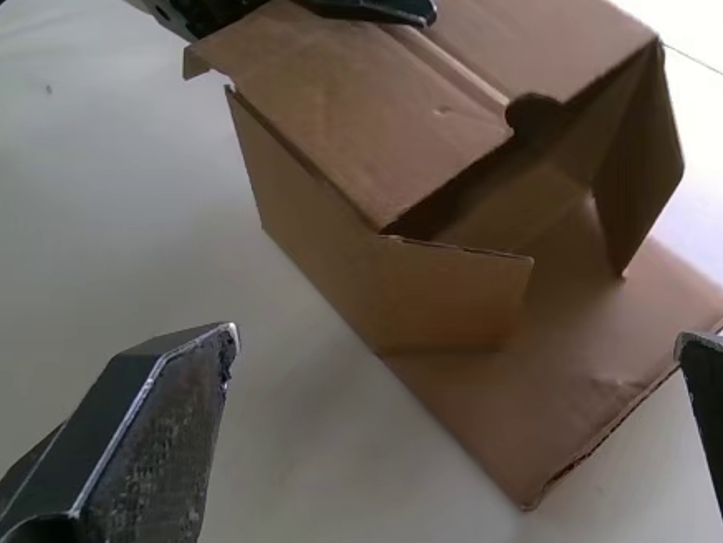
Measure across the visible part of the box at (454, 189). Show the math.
Physical size ≈ 11.6 cm
Opposite edges: (333, 303), (635, 22)
Apparent size = √((635 − 333)² + (303 − 22)²) = 413 px
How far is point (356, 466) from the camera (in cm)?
17.9
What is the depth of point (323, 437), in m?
0.18
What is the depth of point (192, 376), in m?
0.08
